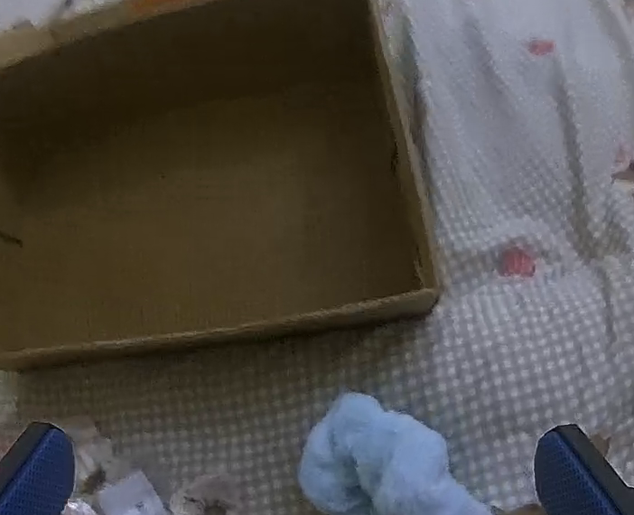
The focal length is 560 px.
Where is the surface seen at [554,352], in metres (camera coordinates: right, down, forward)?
(0.122, 0.048, 0.265)

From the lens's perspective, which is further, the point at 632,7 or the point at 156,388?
the point at 632,7

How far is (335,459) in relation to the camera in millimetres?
228

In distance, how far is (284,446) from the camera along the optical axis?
27.8 cm

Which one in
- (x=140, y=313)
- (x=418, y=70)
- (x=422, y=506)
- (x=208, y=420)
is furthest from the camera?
(x=418, y=70)

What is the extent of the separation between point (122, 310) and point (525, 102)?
0.322 m

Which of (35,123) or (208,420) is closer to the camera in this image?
(208,420)

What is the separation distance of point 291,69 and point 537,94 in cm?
18.3

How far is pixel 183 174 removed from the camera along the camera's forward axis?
1.232ft

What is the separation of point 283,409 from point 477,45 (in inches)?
12.96

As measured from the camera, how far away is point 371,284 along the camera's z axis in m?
0.330

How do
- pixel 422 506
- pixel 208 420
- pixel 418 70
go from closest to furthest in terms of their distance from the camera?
1. pixel 422 506
2. pixel 208 420
3. pixel 418 70

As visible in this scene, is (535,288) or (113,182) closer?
(535,288)

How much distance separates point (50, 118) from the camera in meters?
0.365

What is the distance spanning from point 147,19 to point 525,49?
293mm

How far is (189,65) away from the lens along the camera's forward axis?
13.44 inches

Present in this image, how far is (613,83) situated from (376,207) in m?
0.216

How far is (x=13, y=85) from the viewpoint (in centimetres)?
31.8

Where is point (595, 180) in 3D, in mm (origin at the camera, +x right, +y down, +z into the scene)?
(182, -51, 330)

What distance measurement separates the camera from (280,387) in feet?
0.955

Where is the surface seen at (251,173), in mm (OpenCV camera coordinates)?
(-44, -57, 368)

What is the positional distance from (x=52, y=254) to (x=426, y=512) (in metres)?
0.315

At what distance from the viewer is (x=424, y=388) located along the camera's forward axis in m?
0.273
